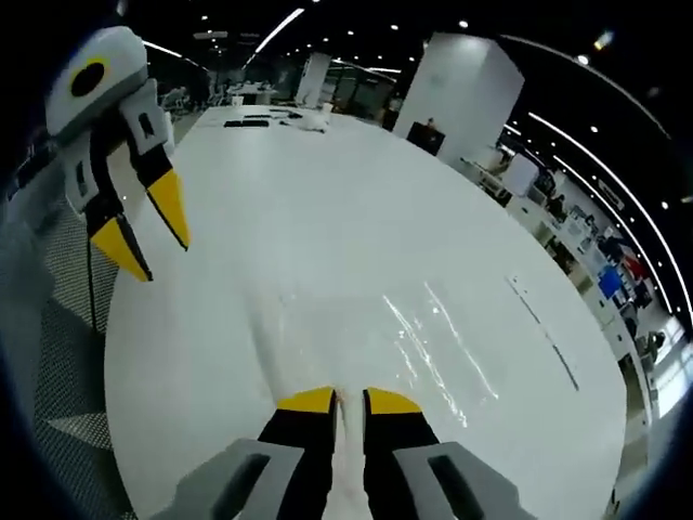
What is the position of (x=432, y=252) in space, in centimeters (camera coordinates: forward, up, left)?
(33.9, 3.7, -13.3)

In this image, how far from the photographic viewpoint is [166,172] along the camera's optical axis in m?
0.094

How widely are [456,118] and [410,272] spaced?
8.267ft

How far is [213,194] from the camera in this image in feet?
0.939

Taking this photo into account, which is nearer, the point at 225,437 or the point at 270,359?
the point at 225,437

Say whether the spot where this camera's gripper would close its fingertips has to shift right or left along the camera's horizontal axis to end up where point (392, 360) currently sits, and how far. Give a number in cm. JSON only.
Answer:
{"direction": "right", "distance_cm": 2.9}

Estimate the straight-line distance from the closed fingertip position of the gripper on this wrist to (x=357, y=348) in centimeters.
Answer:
6.5

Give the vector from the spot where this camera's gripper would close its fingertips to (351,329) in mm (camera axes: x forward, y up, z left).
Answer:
(75, 7, 8)

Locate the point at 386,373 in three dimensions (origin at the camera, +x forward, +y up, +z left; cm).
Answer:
(18.1, -8.2, -3.3)

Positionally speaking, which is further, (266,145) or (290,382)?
(266,145)

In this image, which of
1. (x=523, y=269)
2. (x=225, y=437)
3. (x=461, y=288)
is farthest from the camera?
(x=523, y=269)

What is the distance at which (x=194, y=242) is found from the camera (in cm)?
21.5

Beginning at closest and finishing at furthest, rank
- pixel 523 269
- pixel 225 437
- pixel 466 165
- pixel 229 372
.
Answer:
pixel 225 437 < pixel 229 372 < pixel 523 269 < pixel 466 165

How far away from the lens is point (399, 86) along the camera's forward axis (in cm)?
243.3

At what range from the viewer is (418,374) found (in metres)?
0.188

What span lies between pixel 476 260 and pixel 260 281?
366 mm

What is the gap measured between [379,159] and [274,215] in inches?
19.52

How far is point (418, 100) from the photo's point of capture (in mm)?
2040

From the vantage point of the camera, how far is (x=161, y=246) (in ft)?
0.642

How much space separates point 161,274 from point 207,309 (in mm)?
72

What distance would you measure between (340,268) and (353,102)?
590.8cm

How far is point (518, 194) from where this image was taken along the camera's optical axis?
169.0 cm

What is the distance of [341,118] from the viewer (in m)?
1.236

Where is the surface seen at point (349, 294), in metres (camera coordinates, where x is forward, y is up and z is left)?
(0.232, -0.018, -0.002)

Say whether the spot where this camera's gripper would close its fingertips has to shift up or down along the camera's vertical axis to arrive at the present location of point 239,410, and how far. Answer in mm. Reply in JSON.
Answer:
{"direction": "down", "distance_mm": 38}

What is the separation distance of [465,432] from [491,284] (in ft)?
0.868

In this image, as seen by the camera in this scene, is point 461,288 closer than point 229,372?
No
